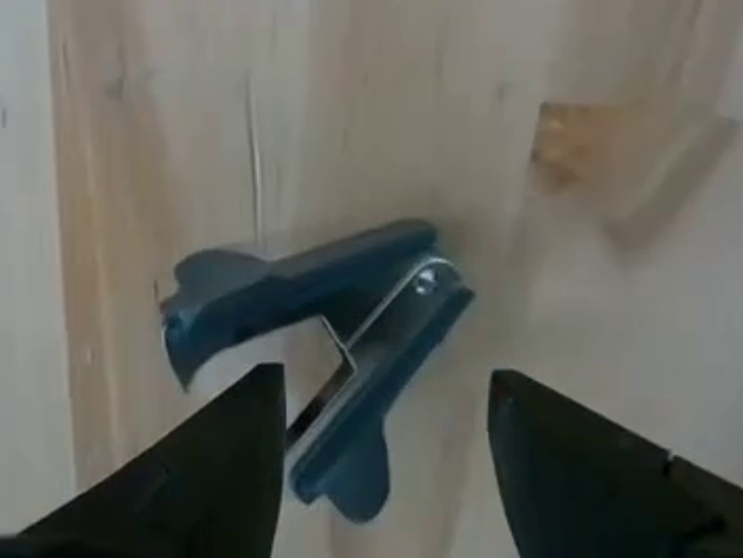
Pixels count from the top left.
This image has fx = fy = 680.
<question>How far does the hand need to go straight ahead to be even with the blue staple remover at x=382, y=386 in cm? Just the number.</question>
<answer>2.3</answer>
